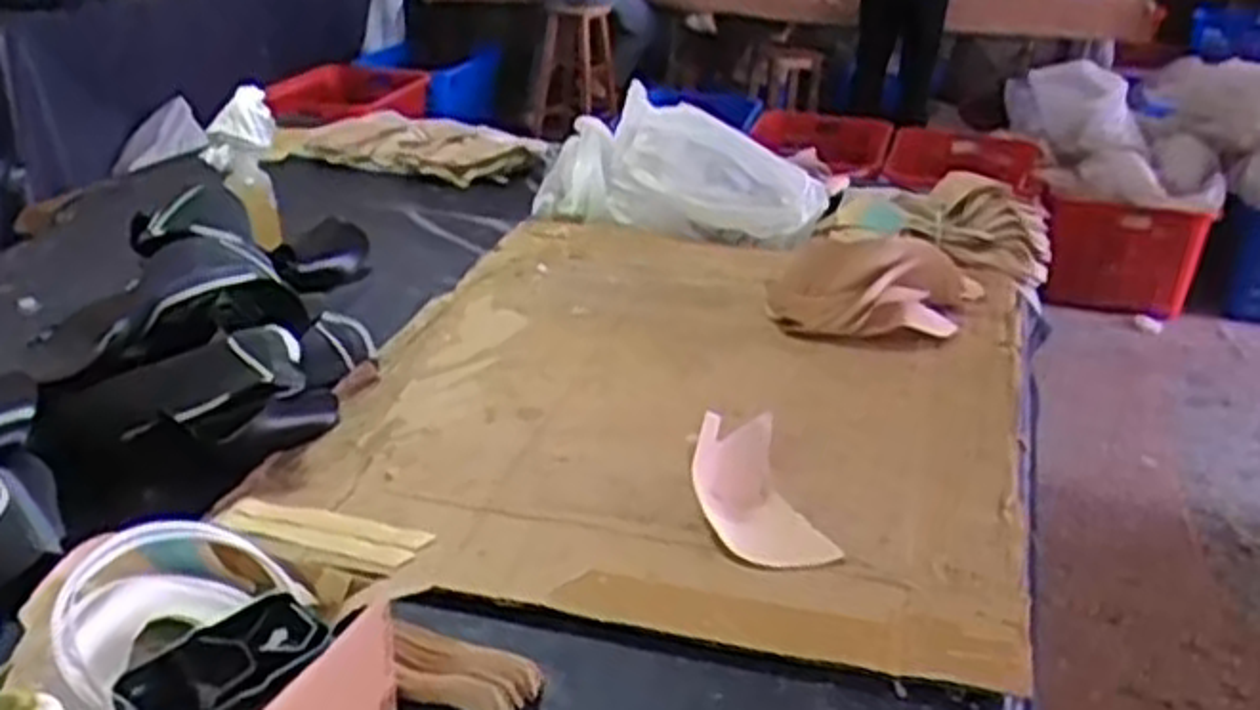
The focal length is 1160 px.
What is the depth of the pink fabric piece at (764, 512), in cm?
89.1
